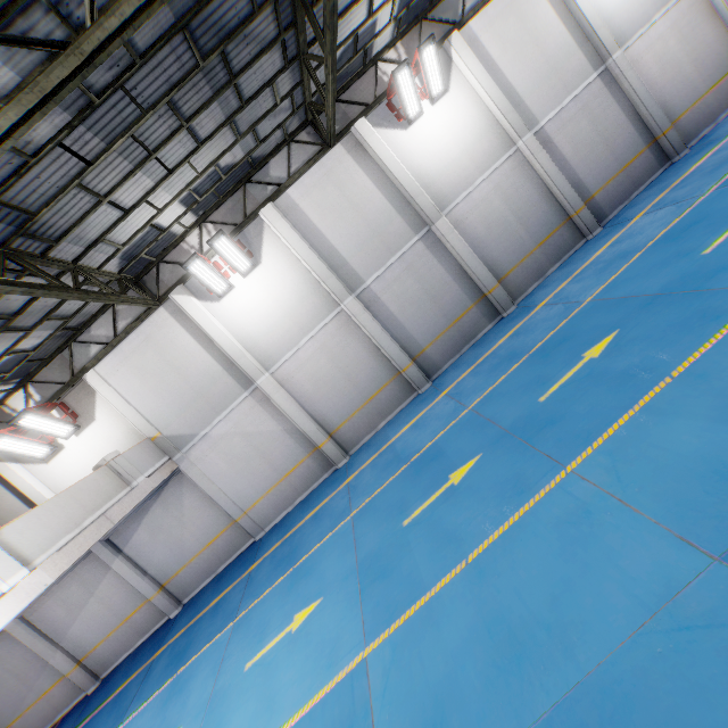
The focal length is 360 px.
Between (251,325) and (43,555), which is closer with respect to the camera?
(43,555)

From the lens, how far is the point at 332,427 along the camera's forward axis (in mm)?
12742

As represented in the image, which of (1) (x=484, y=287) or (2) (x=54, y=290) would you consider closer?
(2) (x=54, y=290)

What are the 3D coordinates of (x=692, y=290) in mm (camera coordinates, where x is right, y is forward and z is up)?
(5853, 6492, 1309)

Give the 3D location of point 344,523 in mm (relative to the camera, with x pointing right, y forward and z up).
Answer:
(-498, 9102, -3996)

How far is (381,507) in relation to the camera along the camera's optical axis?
8375 mm

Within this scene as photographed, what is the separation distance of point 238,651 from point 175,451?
6584mm

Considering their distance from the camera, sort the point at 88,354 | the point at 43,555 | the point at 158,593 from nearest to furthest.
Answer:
the point at 43,555 < the point at 88,354 < the point at 158,593

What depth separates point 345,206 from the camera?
12.0 m

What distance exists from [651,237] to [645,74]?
7558mm

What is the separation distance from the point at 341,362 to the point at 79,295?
23.8 feet

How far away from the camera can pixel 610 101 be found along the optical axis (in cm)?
1238

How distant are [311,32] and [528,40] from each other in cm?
796

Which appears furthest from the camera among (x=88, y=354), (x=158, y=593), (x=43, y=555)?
(x=158, y=593)

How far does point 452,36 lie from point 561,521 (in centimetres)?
1410

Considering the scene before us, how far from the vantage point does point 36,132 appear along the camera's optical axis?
5.75 metres

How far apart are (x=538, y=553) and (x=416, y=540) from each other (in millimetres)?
2430

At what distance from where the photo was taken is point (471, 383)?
10.2 m

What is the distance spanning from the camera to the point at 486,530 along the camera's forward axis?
5.52 m

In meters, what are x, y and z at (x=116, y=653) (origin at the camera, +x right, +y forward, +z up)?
(-8.93, 13.14, -10.45)

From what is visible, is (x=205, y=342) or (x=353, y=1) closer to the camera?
(x=353, y=1)

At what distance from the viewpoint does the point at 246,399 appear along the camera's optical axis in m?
12.4

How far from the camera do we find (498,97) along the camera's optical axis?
11.8 m
